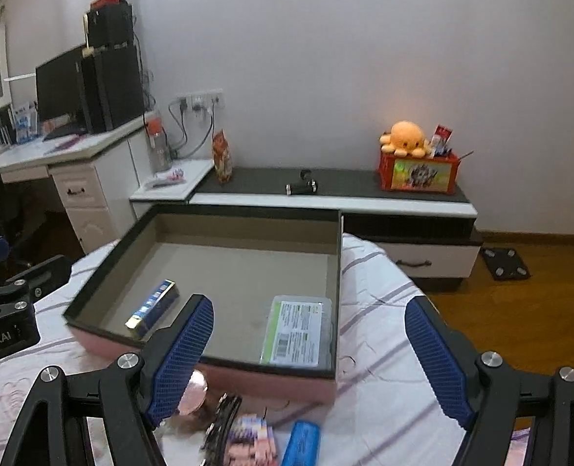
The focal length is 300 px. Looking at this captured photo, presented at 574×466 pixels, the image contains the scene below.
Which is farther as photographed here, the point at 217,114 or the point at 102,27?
the point at 217,114

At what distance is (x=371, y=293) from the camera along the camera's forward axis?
0.337 meters

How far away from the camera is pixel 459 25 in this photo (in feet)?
3.021

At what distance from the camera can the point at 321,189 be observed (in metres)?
1.235

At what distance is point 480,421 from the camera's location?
0.048 metres

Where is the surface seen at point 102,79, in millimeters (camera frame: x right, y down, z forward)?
(-792, -631, 973)

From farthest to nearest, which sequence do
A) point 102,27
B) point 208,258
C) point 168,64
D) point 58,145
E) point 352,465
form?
1. point 168,64
2. point 58,145
3. point 102,27
4. point 208,258
5. point 352,465

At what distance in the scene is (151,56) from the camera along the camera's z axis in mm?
1197

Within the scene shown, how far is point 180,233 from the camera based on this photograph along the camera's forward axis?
44.7 centimetres

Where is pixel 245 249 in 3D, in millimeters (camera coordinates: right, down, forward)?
(-58, 23, 419)

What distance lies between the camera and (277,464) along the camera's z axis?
186 millimetres

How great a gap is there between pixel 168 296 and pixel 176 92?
130.1 centimetres

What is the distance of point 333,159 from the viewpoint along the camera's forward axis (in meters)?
1.393

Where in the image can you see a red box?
[416, 161]

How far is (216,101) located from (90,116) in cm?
60.5

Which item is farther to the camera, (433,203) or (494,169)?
(494,169)

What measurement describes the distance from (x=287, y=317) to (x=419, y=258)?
1.031 metres

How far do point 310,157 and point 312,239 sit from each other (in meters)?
1.059

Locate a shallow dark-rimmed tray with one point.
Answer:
(333,271)
